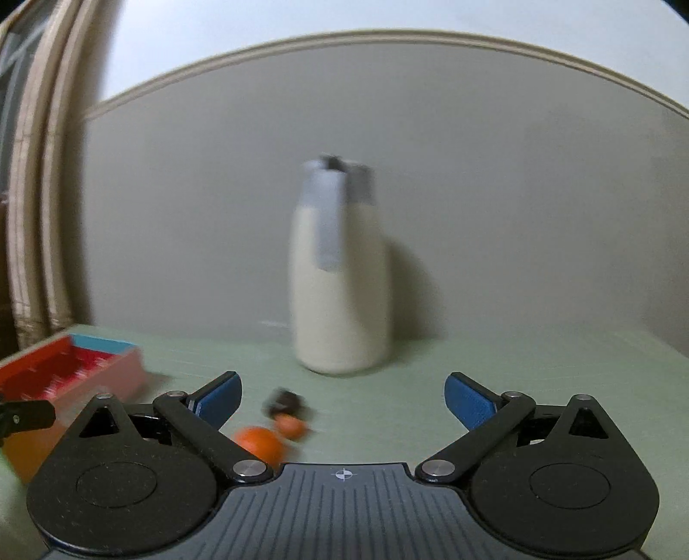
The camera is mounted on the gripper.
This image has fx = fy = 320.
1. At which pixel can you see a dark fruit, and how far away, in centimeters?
(287,403), 29.1 centimetres
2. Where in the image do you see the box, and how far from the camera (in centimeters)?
(103,375), 27.7 centimetres
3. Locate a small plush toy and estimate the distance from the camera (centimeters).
No small plush toy in this image.
